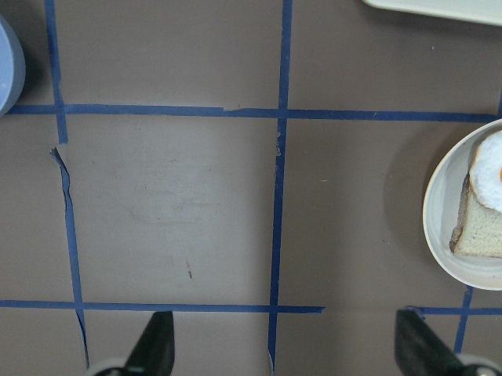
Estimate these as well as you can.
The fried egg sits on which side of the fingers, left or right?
right
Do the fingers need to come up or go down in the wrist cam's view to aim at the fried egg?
up
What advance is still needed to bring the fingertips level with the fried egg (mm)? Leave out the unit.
234
